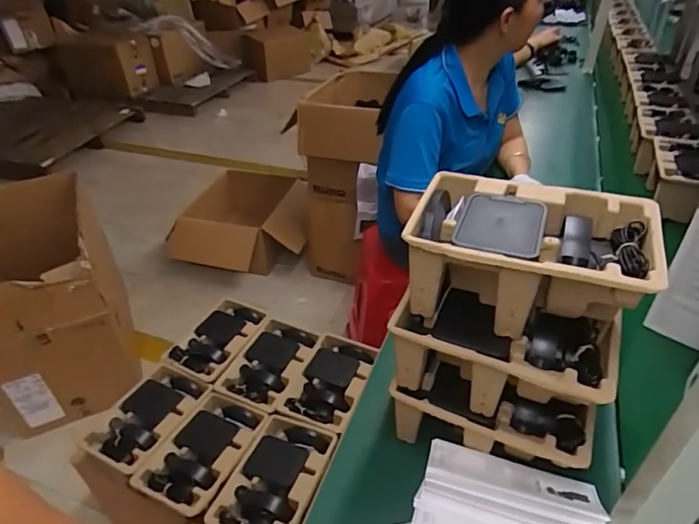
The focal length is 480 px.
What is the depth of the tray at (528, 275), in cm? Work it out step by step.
Edges: (403, 237), (668, 270)
True span ≈ 27.8 cm
Apparent span = √((668 − 403)² + (270 − 237)²) = 267 px
Depth = focal length × true span / apparent span = 480 × 27.8 / 267 = 50.0 cm
